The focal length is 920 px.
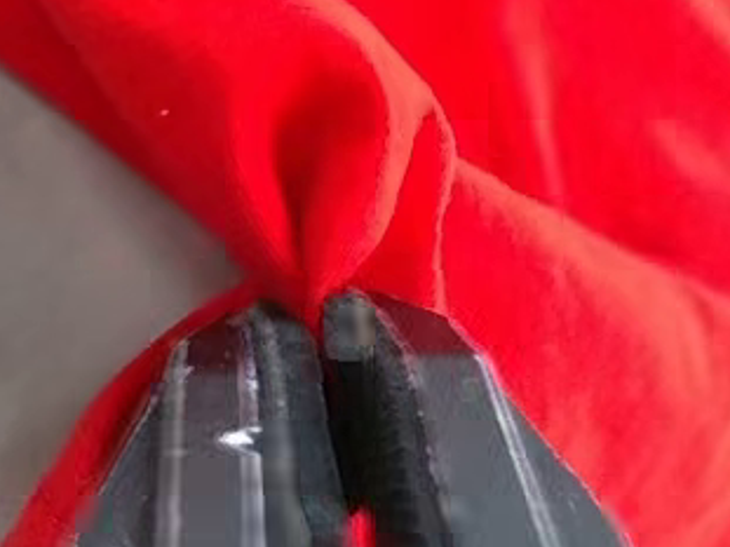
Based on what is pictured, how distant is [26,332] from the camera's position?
9.4 cm

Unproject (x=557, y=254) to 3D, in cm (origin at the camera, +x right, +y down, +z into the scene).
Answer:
(2.4, -0.2, 12.1)

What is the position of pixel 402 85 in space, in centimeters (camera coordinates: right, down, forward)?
(0.4, -1.9, 9.5)

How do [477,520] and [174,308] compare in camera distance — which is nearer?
[477,520]

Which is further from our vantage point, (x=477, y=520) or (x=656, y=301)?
(x=656, y=301)

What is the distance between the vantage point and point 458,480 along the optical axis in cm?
6.6

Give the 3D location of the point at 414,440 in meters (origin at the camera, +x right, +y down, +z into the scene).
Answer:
(0.003, 0.012, 0.069)

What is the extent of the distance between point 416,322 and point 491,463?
17 mm

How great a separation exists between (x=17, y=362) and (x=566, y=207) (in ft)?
0.259

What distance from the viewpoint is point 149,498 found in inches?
2.52

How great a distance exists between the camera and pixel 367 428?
0.257 feet

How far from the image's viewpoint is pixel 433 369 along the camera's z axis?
0.075 metres

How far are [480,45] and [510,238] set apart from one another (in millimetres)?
28

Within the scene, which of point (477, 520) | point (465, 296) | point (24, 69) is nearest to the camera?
point (477, 520)

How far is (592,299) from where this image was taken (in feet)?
0.402

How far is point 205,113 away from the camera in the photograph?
88 mm

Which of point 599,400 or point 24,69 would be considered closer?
point 24,69

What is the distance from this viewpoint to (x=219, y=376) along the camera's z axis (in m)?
0.074

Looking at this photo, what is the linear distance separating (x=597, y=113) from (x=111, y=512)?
0.331ft

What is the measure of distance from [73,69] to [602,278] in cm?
7.3

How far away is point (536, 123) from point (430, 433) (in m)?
0.072

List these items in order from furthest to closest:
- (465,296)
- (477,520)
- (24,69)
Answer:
1. (465,296)
2. (24,69)
3. (477,520)

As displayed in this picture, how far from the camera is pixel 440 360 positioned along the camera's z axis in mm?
76
